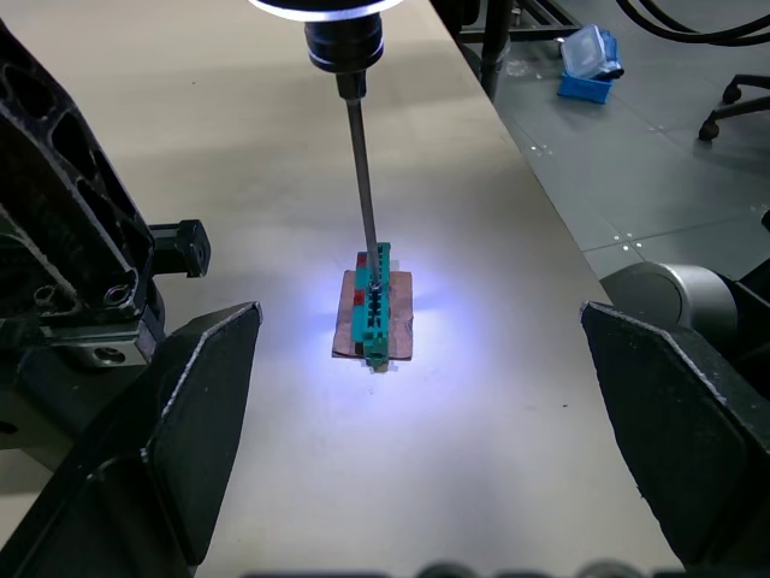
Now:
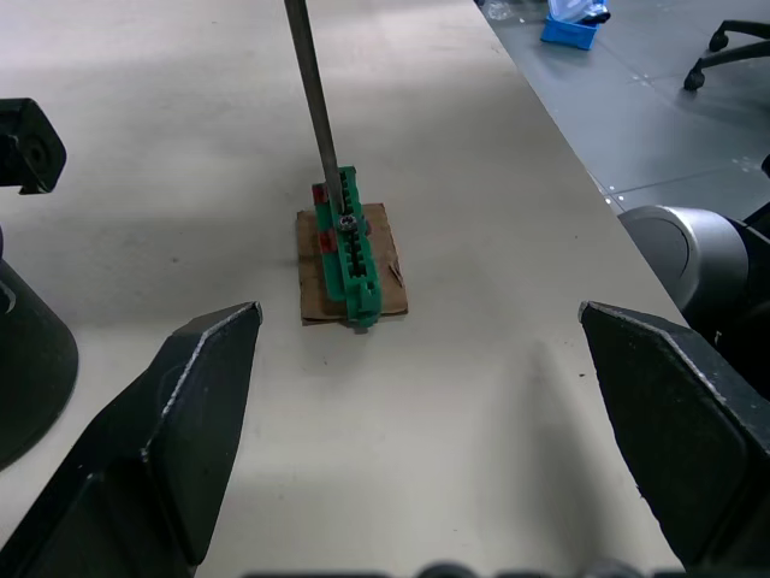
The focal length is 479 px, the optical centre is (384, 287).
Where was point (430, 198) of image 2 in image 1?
[450, 266]
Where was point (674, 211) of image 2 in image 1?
[669, 267]
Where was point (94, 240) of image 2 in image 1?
[195, 297]
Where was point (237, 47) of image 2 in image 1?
[295, 138]
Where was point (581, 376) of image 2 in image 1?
[565, 406]
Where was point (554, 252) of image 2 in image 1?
[546, 310]
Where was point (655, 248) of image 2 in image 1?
[652, 300]
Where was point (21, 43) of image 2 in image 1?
[127, 137]
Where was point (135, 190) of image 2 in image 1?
[223, 258]
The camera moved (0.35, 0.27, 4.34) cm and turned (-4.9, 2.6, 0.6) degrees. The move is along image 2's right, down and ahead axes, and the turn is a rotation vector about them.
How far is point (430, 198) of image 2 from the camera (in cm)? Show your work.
Same point in image 1: (450, 266)
Lens distortion: small
With the camera's turn undone = (450, 266) rotated by (4.9, -2.6, -0.6) degrees = (428, 224)
Disparity in y = 224 - 198 = 26 px
Pixels from centre = 224 - 287 = -63 px
Depth = (focal length * move down - pixels from centre * move ahead) / disparity = (479 * 0.27 - (-63) * 4.34) / 26 = (129.33 - (-273.42)) / 26 = 402.75 / 26 = 15.5 cm
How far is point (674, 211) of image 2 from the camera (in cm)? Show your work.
Same point in image 1: (669, 267)
Lens distortion: small
With the camera's turn undone = (669, 267) rotated by (4.9, -2.6, -0.6) degrees = (642, 224)
Disparity in x = 642 - 674 = -32 px
Pixels from centre = 642 - 384 = 258 px
Depth = (focal length * move right - pixels from centre * move ahead) / disparity = (479 * 0.35 - 258 * 4.34) / (-32) = (167.65 - 1119.72) / (-32) = -952.07 / (-32) = 29.8 cm
